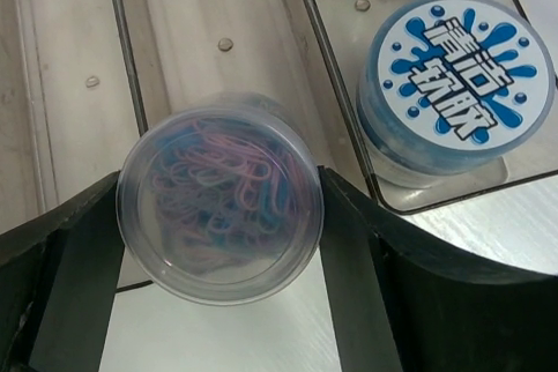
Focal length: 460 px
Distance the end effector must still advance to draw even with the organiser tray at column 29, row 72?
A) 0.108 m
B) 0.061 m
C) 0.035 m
A)
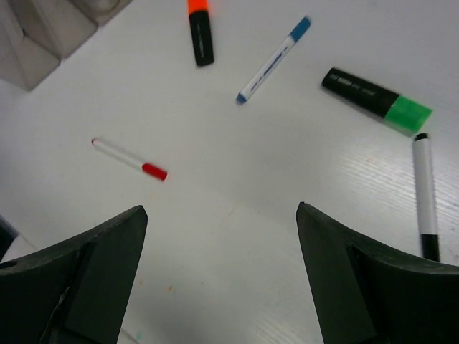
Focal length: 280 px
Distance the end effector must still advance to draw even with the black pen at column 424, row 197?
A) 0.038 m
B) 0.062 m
B)
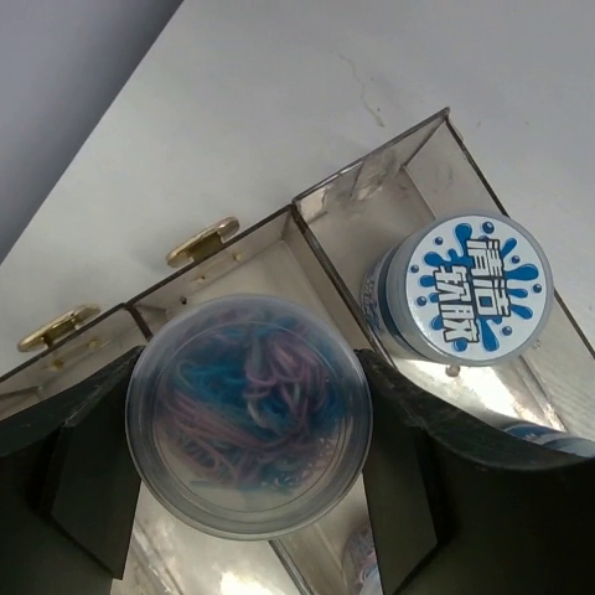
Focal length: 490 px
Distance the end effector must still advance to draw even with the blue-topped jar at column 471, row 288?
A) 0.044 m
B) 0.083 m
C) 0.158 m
A)
